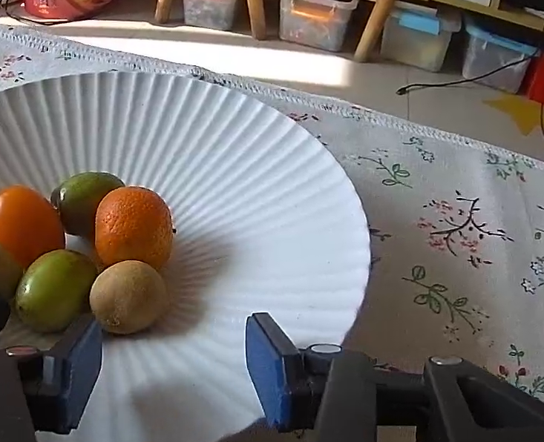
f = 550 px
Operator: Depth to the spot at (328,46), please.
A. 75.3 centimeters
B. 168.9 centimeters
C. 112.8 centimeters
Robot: C. 112.8 centimeters
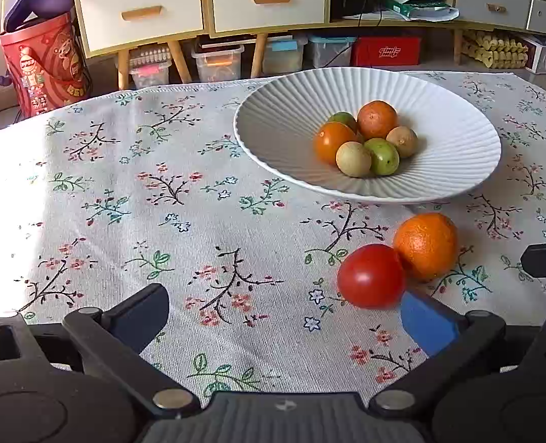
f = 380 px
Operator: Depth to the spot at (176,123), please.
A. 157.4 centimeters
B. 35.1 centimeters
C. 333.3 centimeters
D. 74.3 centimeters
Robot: B. 35.1 centimeters
